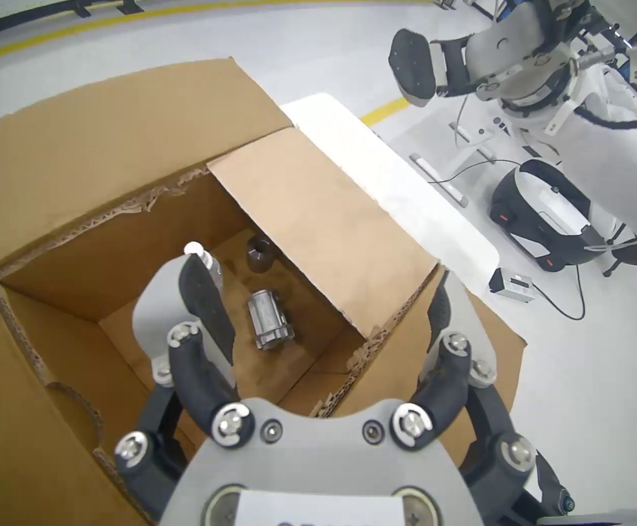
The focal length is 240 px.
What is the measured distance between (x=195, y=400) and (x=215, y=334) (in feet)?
0.084

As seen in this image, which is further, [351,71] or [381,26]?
[381,26]

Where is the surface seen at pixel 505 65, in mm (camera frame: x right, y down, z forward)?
(147, -156, 171)

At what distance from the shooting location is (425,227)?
1.666 feet

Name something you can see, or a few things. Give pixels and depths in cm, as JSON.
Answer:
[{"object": "dark cap", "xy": [260, 253], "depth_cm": 31.5}, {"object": "metal cylinder", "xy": [269, 321], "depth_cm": 29.2}]

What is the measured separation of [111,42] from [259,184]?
6.637 feet

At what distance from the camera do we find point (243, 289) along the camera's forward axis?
337 millimetres

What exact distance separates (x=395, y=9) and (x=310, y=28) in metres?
1.655

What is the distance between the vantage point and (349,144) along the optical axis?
54.2cm

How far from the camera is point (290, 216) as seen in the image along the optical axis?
0.237 m

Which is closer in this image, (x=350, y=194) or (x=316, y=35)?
(x=350, y=194)

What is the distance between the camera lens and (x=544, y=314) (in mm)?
1368

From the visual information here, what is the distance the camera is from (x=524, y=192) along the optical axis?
4.369 feet

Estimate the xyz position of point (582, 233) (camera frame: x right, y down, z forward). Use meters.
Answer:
(1.486, -0.167, 1.229)

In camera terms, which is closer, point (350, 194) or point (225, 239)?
point (350, 194)

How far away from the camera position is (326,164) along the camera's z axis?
0.269 metres

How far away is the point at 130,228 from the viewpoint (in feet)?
0.716

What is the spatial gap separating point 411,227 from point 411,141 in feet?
4.948
